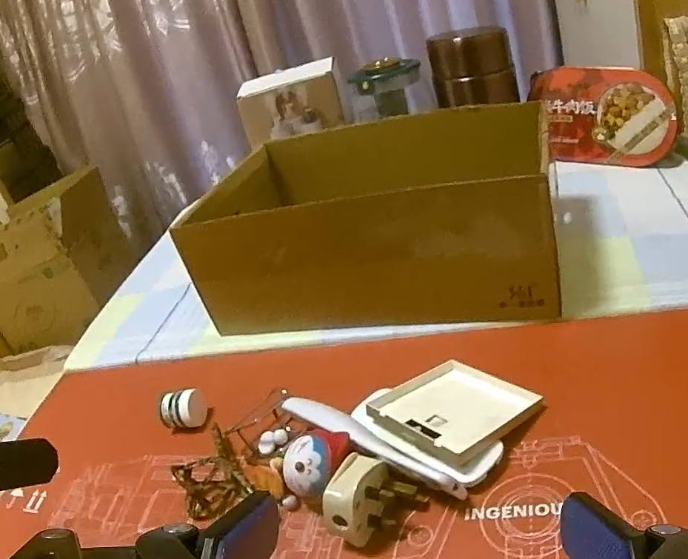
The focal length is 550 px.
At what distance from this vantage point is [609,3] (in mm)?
782

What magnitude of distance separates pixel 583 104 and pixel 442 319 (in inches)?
15.44

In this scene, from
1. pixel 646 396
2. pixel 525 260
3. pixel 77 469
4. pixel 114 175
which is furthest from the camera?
pixel 114 175

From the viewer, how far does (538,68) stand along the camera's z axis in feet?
4.83

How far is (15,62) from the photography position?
176.9cm

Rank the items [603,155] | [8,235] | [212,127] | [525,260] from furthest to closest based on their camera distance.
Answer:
1. [212,127]
2. [8,235]
3. [603,155]
4. [525,260]

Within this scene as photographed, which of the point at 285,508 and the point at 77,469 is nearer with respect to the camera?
the point at 285,508

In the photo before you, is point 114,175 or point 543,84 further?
point 114,175

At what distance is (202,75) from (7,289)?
0.88 metres

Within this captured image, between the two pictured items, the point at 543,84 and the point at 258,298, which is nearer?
the point at 258,298

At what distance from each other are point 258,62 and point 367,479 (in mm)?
1496

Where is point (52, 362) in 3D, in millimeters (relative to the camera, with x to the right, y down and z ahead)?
(-742, 178, 1254)

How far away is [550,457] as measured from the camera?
320 millimetres

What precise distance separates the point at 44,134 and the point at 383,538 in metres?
2.12

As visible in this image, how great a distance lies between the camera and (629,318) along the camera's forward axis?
0.41 meters

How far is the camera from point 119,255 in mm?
1439

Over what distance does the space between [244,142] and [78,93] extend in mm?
675

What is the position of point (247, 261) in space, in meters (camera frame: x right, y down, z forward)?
(-0.086, -0.017, 0.491)

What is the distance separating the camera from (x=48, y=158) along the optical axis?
194.1 cm

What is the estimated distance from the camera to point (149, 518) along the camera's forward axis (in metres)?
0.37

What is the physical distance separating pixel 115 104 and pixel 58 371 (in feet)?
3.30

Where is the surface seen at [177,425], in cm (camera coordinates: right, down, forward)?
(-14.4, 11.9, 44.6)

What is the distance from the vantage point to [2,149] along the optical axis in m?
1.76
